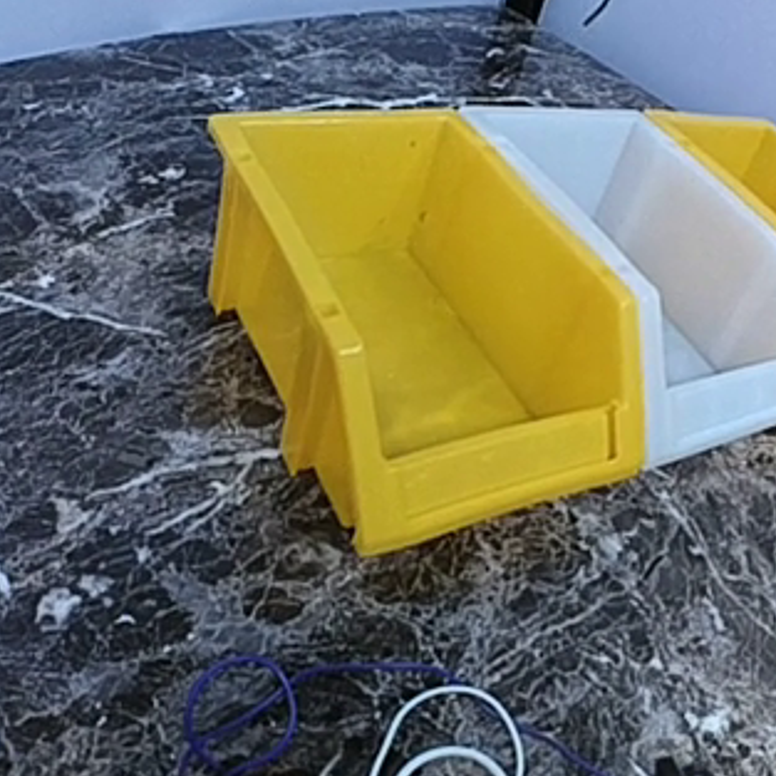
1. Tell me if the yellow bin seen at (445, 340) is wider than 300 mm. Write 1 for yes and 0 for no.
0
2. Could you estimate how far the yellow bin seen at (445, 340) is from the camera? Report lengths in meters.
approximately 0.379 m
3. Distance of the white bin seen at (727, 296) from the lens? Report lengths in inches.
approximately 15.6 in
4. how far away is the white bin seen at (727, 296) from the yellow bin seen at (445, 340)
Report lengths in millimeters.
approximately 144 mm
